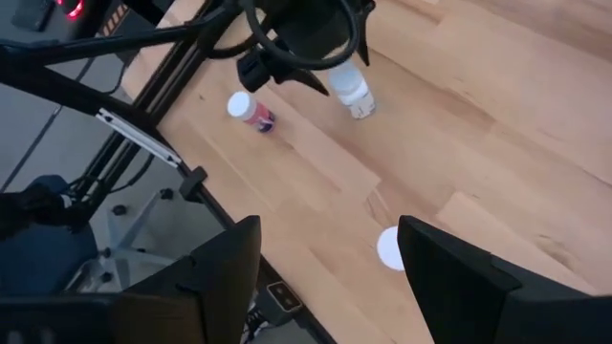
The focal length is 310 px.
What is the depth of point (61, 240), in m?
1.140
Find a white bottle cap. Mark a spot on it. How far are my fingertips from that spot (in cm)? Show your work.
Where the fingertips would meet: at (333, 226), depth ~ 10.9 cm
White bottle cap: at (243, 103), depth ~ 43.1 cm
Forward = object depth - fingertip depth = 43.1 - 10.9 = 32.2 cm
Right of the fingertips ~ -9.4 cm
Down from the fingertips ~ -11.6 cm
Straight-line distance = sqrt(forward**2 + right**2 + down**2) = sqrt(32.2**2 + (-9.4)**2 + (-11.6)**2) = 35.5 cm
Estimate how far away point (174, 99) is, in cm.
60.3
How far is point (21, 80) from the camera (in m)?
0.419
